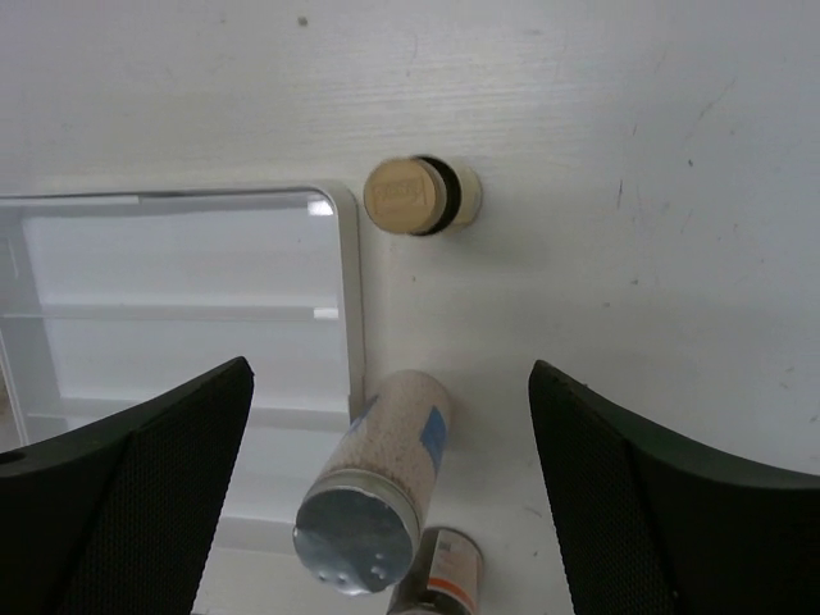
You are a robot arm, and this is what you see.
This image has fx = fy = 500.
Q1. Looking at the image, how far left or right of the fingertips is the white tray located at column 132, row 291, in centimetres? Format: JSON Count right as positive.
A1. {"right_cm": -20.6}

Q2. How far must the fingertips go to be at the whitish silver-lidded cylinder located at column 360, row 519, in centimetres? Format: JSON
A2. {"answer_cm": 10.4}

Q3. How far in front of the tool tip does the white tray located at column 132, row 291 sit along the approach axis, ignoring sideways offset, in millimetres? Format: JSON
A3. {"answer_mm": 171}

